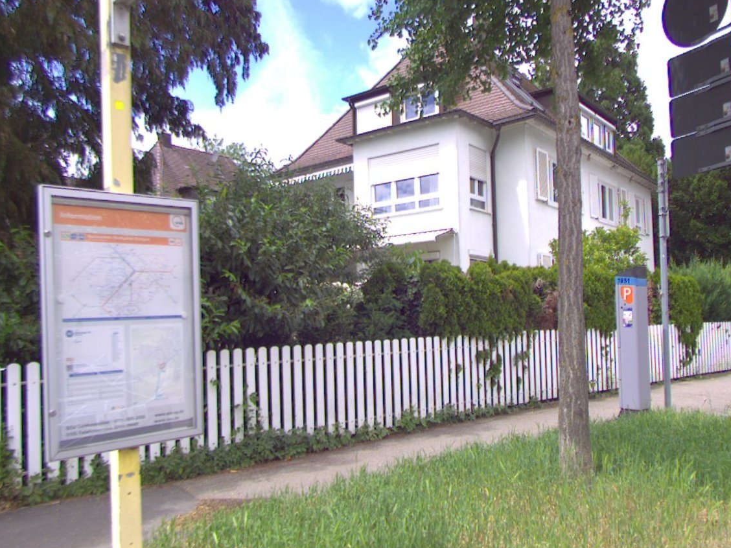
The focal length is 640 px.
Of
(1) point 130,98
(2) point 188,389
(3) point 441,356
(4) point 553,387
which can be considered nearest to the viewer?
(1) point 130,98

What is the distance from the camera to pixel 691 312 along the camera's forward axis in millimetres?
12456

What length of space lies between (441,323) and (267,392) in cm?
271

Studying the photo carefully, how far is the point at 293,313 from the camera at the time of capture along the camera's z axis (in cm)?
674

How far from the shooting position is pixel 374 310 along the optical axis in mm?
7998

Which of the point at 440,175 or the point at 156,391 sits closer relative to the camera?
the point at 156,391

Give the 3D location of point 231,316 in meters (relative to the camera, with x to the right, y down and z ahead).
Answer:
(-1.44, 0.44, 6.89)

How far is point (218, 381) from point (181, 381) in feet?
1.47

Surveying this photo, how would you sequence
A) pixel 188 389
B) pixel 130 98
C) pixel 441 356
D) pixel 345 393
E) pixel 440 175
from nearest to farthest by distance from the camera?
pixel 130 98 < pixel 188 389 < pixel 345 393 < pixel 441 356 < pixel 440 175

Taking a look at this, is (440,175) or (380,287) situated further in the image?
(440,175)

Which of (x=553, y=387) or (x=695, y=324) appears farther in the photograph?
(x=695, y=324)

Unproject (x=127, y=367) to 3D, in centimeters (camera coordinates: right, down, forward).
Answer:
(-211, 80, 572)

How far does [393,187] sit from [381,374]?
11.5 m

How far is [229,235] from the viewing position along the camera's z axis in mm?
6835

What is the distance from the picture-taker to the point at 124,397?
5.69 metres

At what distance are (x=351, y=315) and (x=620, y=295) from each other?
11.5 feet

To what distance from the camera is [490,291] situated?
29.0 ft

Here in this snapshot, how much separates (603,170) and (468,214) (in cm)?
813

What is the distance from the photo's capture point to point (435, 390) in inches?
318

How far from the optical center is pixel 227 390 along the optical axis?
627 cm

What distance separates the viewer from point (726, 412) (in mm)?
8549

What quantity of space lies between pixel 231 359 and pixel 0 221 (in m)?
4.21

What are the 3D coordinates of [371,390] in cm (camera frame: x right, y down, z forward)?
(7, 131, 741)
